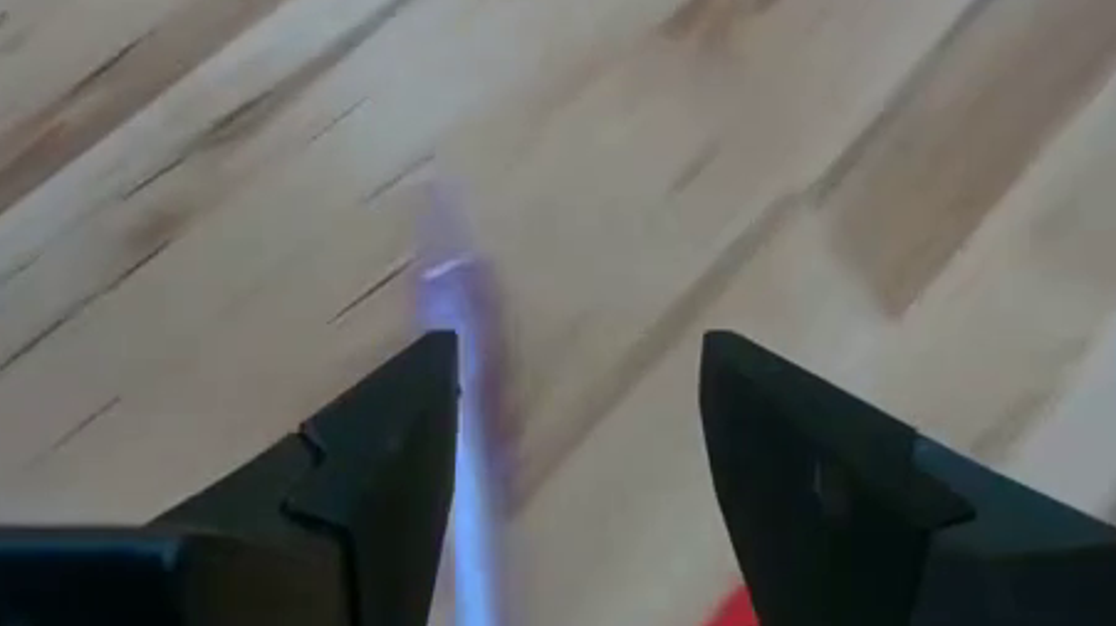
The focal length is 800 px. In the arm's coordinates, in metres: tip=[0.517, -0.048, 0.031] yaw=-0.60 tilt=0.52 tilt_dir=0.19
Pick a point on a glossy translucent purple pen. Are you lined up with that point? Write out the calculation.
Glossy translucent purple pen: at (456, 308)
Going straight down, the gripper lands at: (496, 341)
Offset right in the picture ≈ -0.008 m
Offset up in the picture ≈ 0.007 m
Picture right, in the arm's axes = (cos(yaw), sin(yaw)) = (cos(-0.60), sin(-0.60)) = (0.825, -0.565)
Picture up, in the arm's axes = (-sin(yaw), cos(yaw)) = (0.565, 0.825)
Move = offset right · picture right + offset up · picture up = -0.008 · (0.825, -0.565) + 0.007 · (0.565, 0.825) = (-0.003, 0.010) m
New position = tip + move = (0.517, -0.048) + (-0.003, 0.010) = (0.514, -0.038) m
Distance to move = √((-0.003)² + 0.010²) = 0.010 m
Lined up (within 0.02 m)? 0.010 < 0.02, so yes
